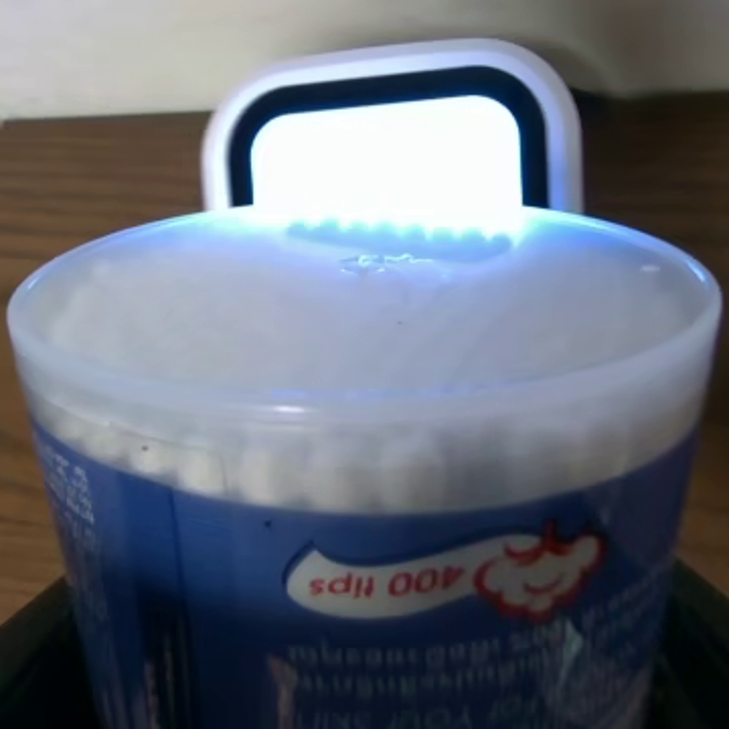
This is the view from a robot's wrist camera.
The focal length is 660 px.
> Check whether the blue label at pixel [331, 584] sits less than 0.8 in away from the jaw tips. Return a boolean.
false
